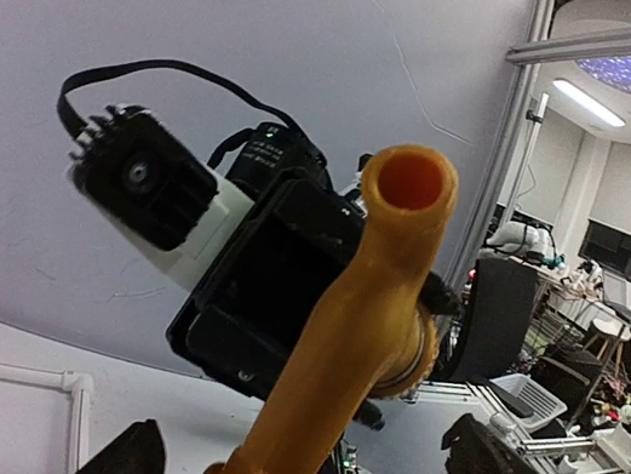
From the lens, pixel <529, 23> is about 0.666 m away.
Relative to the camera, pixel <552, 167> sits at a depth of 4.331 m.
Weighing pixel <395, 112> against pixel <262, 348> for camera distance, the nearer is pixel <262, 348>.
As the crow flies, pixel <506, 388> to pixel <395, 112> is 1.141 m.
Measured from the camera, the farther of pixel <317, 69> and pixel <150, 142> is pixel <317, 69>.
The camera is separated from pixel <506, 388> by 1.318 m.
